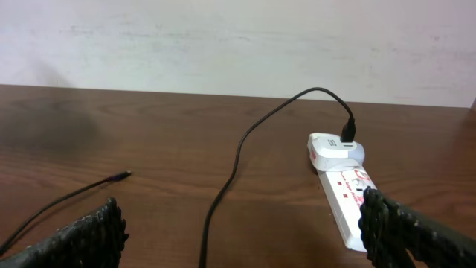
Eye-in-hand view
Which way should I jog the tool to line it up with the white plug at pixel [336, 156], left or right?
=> right
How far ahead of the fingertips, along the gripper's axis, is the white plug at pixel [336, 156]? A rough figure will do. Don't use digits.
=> twenty-one centimetres
